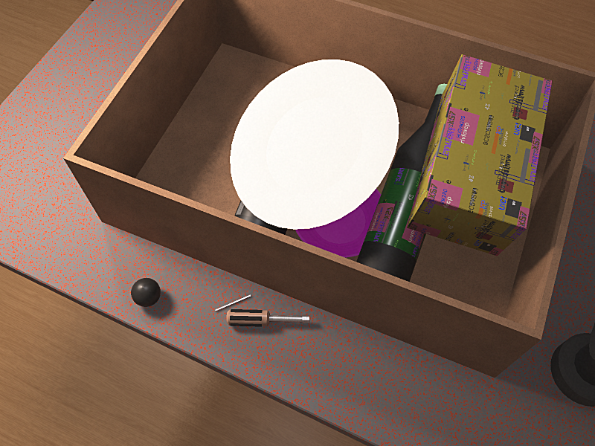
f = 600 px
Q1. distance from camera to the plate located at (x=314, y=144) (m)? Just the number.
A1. 0.805

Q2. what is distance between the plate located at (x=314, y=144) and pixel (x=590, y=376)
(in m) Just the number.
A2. 0.452

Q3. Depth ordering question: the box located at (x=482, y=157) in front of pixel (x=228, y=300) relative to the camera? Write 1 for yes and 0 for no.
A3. 1

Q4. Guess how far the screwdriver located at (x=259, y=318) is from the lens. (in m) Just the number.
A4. 0.810

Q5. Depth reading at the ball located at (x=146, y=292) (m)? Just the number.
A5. 0.811

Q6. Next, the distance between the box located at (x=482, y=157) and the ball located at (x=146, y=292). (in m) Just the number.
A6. 0.465

